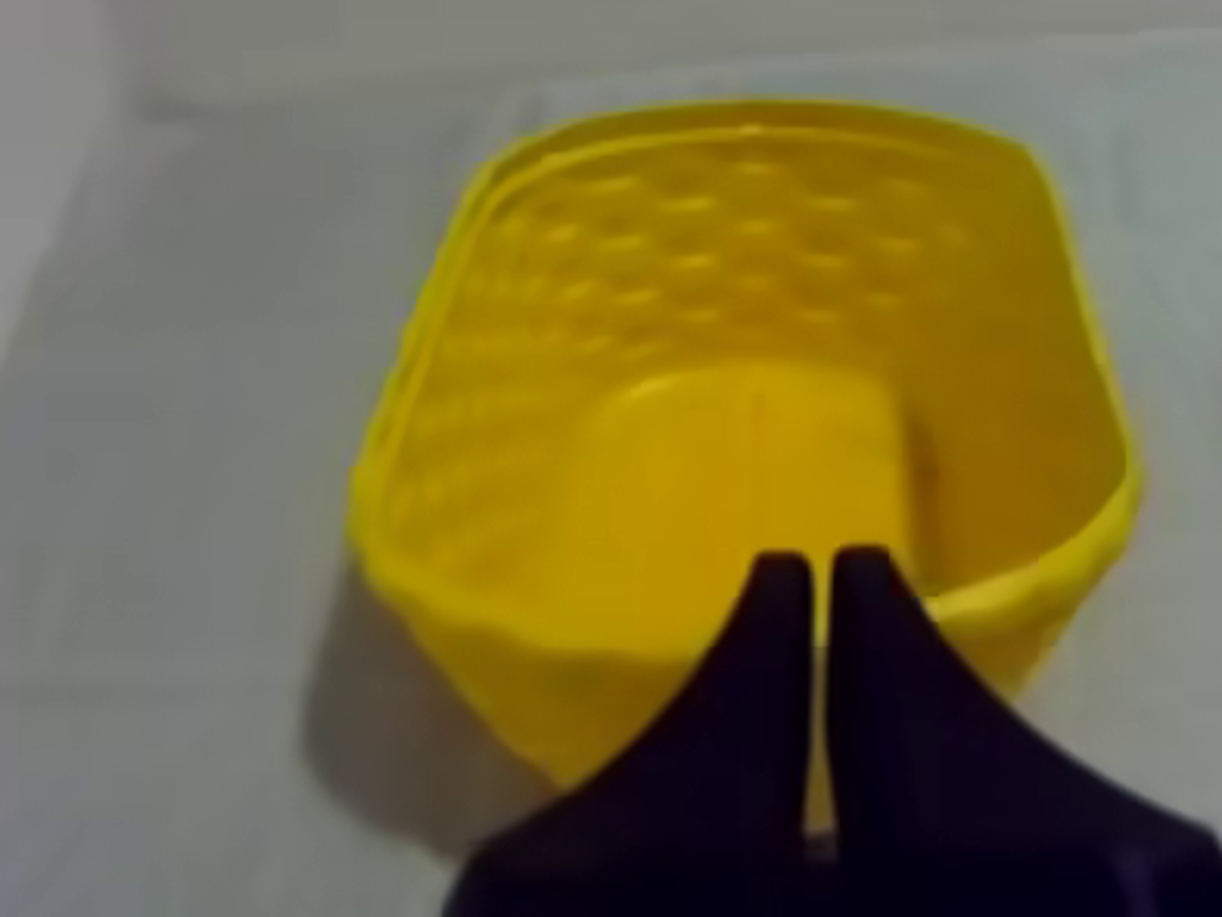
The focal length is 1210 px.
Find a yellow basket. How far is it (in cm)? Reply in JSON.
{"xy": [750, 352], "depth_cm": 48.0}
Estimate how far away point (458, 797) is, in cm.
33.5
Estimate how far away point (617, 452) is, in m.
0.446
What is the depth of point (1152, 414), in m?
0.457
